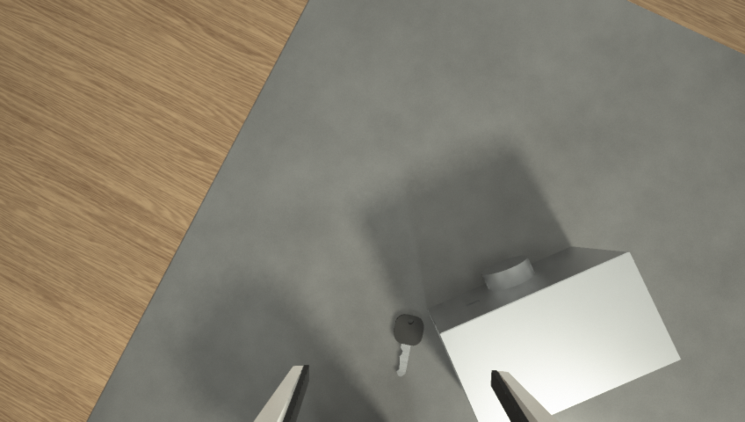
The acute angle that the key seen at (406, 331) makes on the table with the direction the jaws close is 80 deg.
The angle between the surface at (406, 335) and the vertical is 90 deg.
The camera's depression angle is 87 deg.
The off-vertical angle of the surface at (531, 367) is 90 deg.
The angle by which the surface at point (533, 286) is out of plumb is 0 deg.
